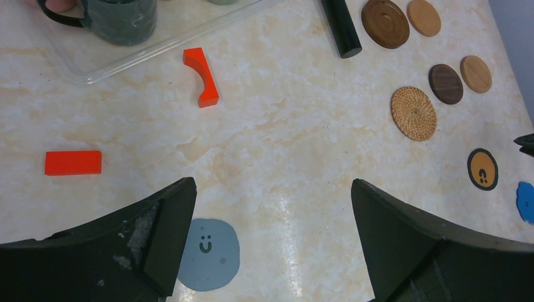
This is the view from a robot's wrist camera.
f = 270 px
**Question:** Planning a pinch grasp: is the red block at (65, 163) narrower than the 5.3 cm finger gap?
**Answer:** yes

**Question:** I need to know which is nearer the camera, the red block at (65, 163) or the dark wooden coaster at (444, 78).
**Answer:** the red block

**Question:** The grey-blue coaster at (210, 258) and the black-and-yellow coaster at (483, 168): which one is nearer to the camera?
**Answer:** the grey-blue coaster

